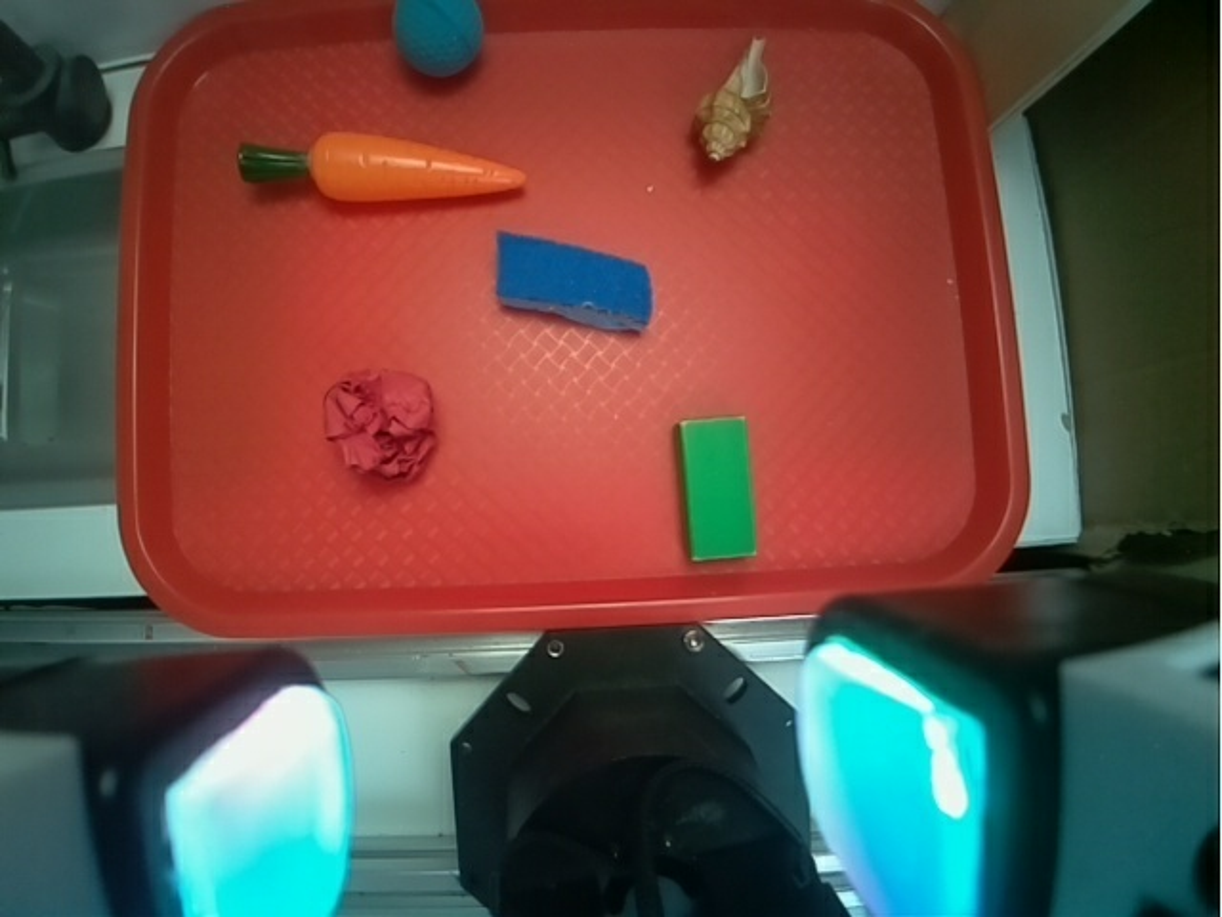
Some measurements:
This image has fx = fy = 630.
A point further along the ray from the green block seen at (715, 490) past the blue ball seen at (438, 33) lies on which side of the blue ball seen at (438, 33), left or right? left
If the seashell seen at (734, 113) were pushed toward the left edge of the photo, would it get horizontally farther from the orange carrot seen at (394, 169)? no
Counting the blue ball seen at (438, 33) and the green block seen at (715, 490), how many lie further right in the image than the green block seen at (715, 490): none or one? none
